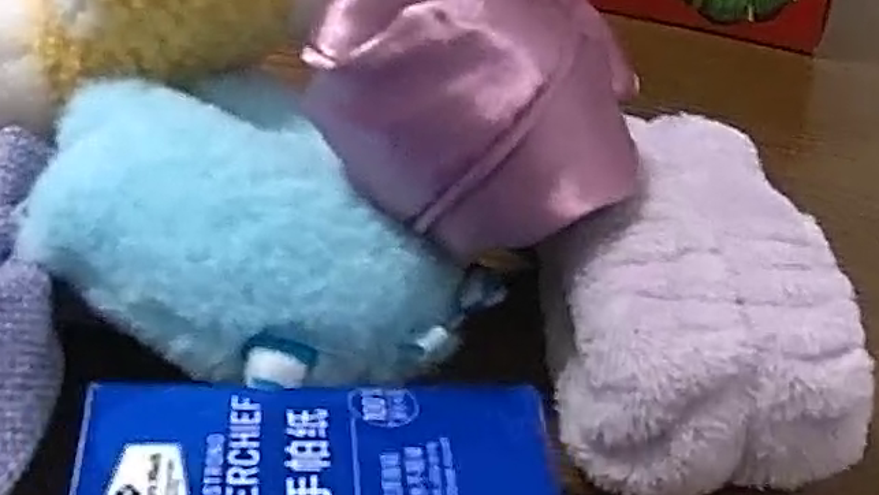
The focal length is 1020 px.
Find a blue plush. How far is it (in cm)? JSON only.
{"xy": [222, 249], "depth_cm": 17.2}
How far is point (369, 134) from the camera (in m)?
0.17
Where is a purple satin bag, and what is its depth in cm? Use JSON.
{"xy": [475, 99], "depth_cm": 16.3}
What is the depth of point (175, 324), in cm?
17.5
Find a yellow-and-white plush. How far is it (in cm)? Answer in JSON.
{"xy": [99, 3], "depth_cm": 19.9}
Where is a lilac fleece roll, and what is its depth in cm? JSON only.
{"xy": [714, 317], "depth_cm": 16.1}
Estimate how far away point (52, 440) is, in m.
0.19
